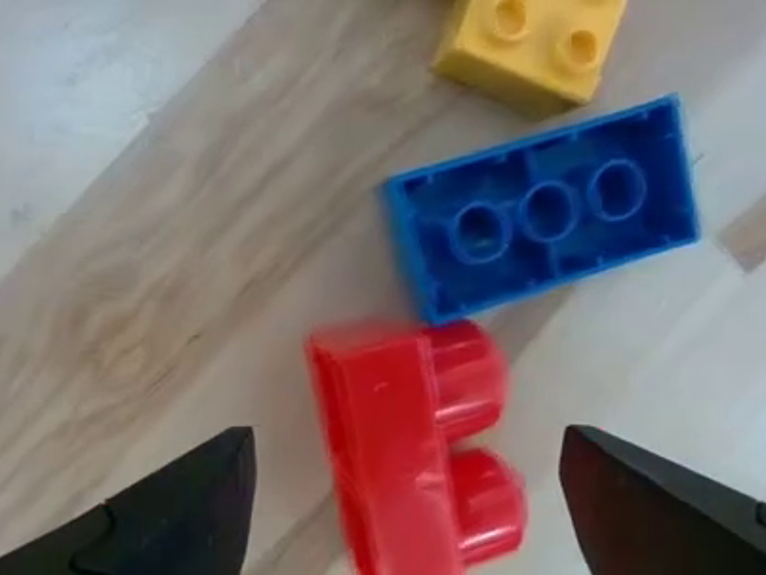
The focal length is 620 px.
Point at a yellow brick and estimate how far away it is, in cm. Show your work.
Position in the image: (530, 44)
Opposite edges: (435, 58), (606, 58)
Size in pixels = 606 − 435 = 171 px
Actual size ≈ 3.5 cm
Depth = focal length × actual size / size in pixels = 620 × 3.5 / 171 = 12.7 cm
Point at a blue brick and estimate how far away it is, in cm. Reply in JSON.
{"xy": [549, 200], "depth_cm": 13.4}
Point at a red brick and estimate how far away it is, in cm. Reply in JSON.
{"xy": [420, 467], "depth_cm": 12.6}
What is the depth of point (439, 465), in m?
0.127
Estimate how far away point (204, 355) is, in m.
0.147
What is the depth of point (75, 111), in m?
0.133
